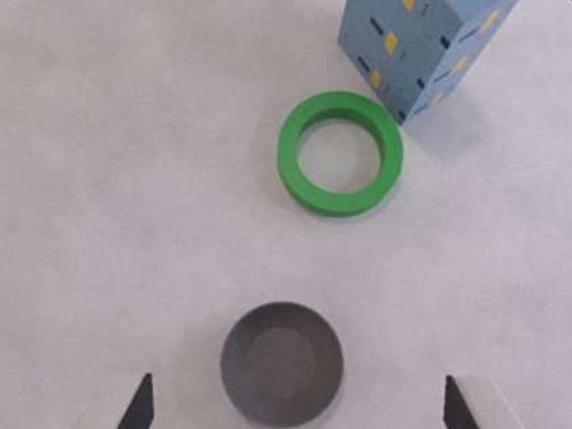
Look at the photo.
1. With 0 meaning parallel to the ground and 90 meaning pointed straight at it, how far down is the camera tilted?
77°
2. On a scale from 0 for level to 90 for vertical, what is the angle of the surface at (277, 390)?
0°
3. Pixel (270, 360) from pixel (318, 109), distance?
21.1cm
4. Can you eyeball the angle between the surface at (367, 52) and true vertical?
0°
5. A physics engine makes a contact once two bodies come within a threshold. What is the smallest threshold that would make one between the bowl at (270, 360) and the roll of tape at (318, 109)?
8.1cm
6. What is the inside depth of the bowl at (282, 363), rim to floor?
3.3cm
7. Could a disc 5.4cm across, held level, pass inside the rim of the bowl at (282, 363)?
Yep
